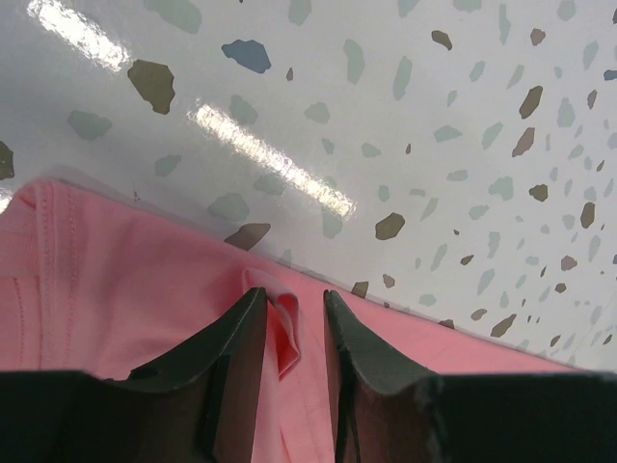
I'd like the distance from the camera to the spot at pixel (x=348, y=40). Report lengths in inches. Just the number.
6
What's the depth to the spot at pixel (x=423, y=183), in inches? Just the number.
8
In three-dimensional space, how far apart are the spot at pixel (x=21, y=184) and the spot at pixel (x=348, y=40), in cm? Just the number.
14
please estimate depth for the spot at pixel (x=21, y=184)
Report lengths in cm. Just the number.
13
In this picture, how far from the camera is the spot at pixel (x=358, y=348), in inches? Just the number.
3
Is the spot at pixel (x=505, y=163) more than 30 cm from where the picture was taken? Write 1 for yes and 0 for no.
0
